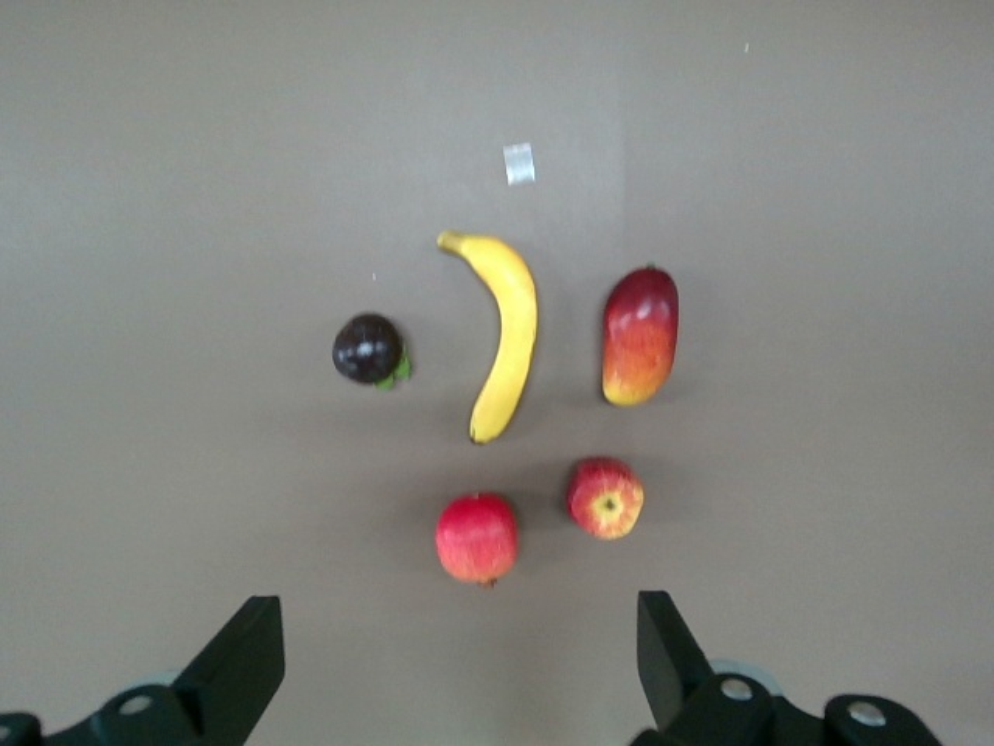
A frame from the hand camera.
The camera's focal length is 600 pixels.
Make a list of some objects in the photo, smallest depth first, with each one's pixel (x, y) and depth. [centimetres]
- red mango: [642, 311], 49.7 cm
- red apple: [604, 498], 50.9 cm
- yellow banana: [500, 268], 50.9 cm
- red apple: [476, 536], 52.3 cm
- white tape piece: [519, 162], 52.6 cm

